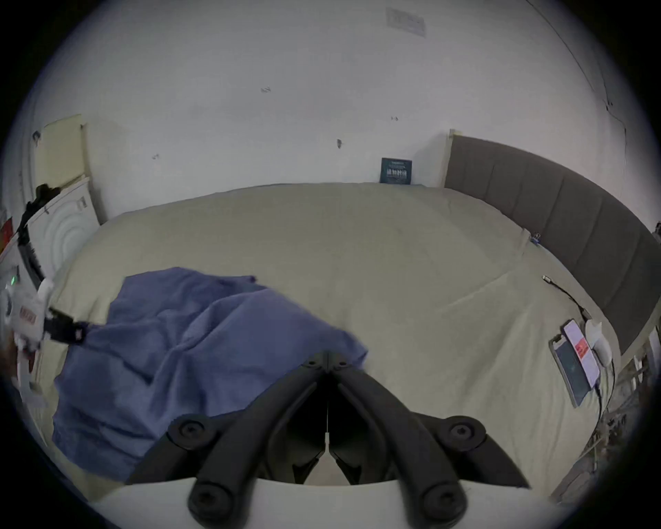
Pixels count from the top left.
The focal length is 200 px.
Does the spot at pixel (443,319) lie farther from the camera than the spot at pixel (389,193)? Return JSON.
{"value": false}

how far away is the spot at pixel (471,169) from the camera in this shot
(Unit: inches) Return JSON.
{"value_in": 25.8}

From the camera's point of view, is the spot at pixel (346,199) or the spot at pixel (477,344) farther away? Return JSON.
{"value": "spot at pixel (346,199)"}

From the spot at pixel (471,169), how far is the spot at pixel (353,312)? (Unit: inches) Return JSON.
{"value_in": 34.3}

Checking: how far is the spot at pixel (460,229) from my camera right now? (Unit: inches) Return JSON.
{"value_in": 17.4}

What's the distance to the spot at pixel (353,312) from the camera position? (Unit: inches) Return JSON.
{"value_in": 9.7}

